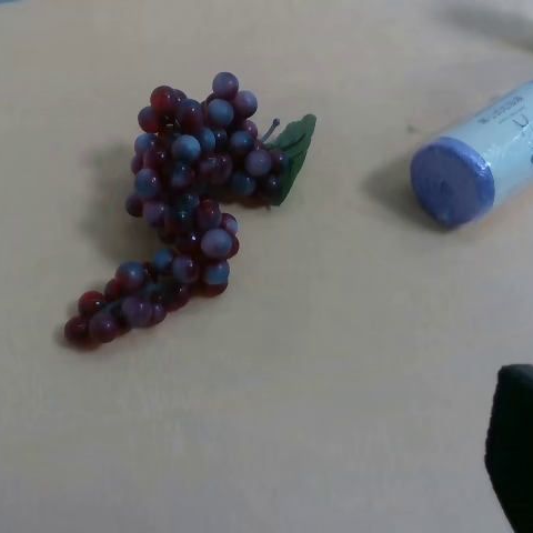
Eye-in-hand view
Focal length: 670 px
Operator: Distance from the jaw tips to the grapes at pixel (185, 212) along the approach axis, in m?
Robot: ~0.255 m
